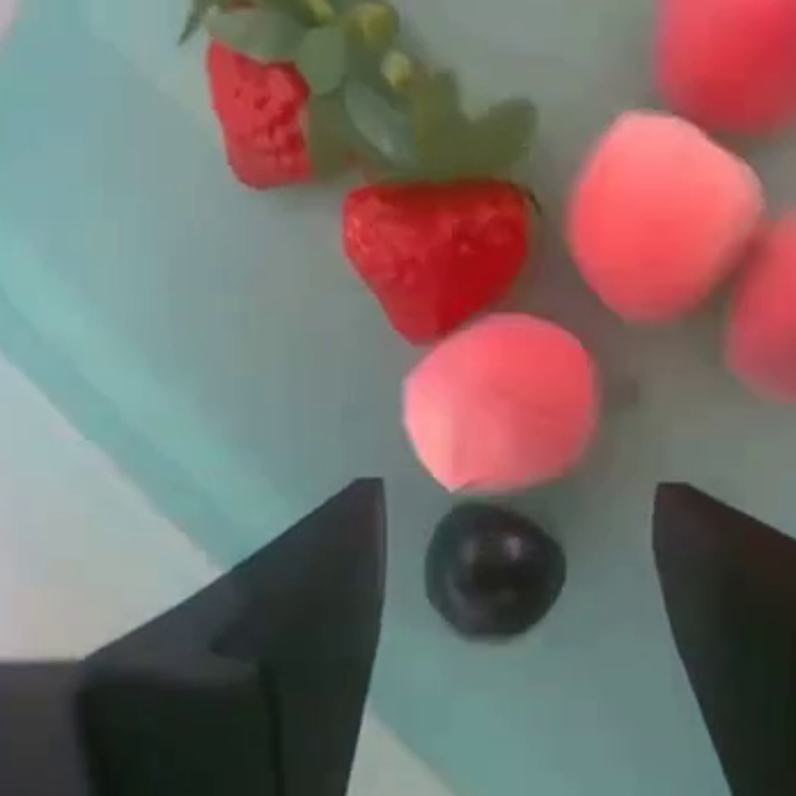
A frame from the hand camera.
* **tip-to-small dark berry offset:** 0.3 cm to the left, 1.8 cm down, 2.1 cm forward
